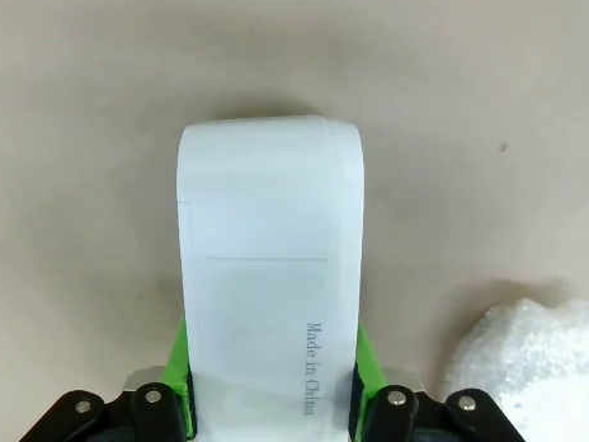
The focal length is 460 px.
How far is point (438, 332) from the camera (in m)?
0.19
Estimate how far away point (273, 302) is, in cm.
11.0
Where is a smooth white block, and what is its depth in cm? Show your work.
Location: (269, 191)
Edge pixels: (185, 305), (358, 305)
Size in pixels = 358 - 185 = 173 px
Real size ≈ 4.3 cm
Distance from the camera = focal length * real size / size in pixels = 460 * 4.3 / 173 = 11.4 cm
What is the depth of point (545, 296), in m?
0.18
